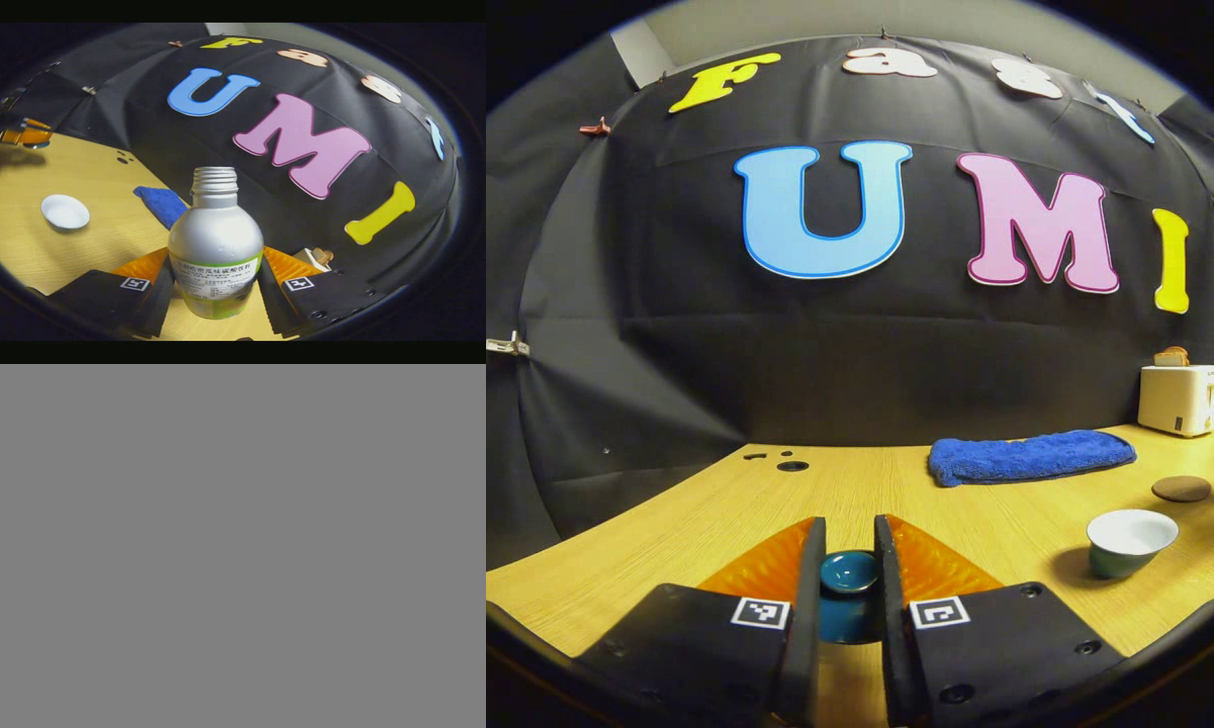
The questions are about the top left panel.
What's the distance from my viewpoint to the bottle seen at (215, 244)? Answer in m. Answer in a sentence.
In camera coordinates, the bottle seen at (215, 244) has a depth of 0.082 m.

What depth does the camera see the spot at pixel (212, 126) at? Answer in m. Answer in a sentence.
The spot at pixel (212, 126) has a depth from the camera of 0.513 m.

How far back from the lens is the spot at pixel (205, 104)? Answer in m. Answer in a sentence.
The z-distance from the camera to the spot at pixel (205, 104) is 0.488 m.

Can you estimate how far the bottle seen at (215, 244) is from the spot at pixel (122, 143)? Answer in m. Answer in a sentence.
The straight-line distance between the spot at pixel (122, 143) and the bottle seen at (215, 244) is 0.700 m.

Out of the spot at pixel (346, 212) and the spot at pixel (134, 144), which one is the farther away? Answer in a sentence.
Checking the spot at pixel (346, 212) against the spot at pixel (134, 144), the farther from the camera turns out to be the spot at pixel (134, 144).

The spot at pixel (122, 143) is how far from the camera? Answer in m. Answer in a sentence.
Measured from the camera, the spot at pixel (122, 143) is 0.539 m away.

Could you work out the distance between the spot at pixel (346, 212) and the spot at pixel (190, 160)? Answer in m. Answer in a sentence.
The spot at pixel (346, 212) and the spot at pixel (190, 160) are 0.567 m apart.

